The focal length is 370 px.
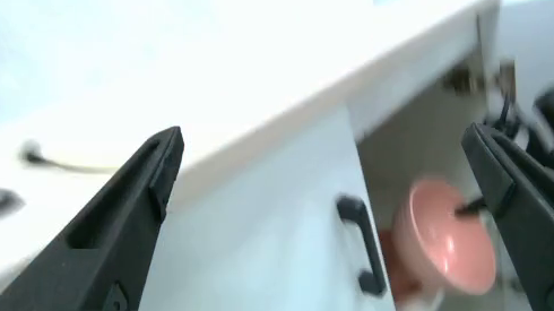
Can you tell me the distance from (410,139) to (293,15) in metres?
0.568

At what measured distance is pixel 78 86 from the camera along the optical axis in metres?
0.717

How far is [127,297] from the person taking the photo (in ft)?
0.283

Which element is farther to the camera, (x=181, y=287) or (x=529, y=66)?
(x=529, y=66)

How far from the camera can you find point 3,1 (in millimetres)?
640

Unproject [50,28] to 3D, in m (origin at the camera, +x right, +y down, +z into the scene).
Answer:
(-0.397, -0.223, 0.682)

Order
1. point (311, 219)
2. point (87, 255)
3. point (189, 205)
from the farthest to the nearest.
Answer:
point (311, 219), point (189, 205), point (87, 255)

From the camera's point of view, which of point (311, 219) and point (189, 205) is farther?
point (311, 219)

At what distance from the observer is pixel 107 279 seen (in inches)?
3.04

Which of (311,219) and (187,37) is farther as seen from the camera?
(187,37)

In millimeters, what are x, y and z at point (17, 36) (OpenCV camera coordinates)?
(-433, -199, 653)

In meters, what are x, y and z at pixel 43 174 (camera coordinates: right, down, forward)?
(-0.156, 0.013, 0.260)

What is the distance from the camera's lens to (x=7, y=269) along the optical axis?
13.4 cm

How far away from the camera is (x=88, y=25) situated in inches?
28.44

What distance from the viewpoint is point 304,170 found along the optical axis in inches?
8.87

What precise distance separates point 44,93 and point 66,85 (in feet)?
0.124

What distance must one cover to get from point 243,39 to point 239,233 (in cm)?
83.8

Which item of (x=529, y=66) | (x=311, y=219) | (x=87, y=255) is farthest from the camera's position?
(x=529, y=66)

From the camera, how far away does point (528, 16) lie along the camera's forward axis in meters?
0.503

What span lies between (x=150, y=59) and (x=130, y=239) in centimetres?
78.3

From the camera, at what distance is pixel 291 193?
219 millimetres

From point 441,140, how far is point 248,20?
580 mm

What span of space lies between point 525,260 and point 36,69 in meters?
0.775
